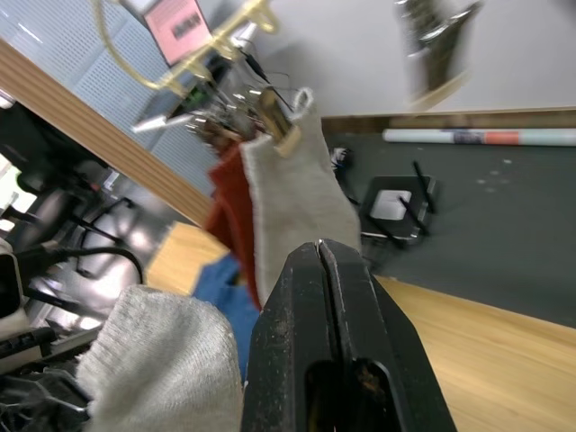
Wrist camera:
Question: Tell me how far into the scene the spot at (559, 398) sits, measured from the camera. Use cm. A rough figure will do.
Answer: 22 cm

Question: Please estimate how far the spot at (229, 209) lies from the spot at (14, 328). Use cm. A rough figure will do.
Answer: 14 cm

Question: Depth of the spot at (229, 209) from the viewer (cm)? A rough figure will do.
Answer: 25 cm

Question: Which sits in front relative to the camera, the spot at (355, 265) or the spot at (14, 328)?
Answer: the spot at (355, 265)

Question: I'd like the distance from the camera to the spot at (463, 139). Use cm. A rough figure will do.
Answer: 113 cm

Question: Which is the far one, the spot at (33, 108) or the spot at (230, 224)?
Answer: the spot at (33, 108)

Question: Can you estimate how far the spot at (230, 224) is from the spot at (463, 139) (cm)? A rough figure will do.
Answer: 109 cm

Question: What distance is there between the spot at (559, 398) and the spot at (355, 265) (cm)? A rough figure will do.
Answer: 24 cm

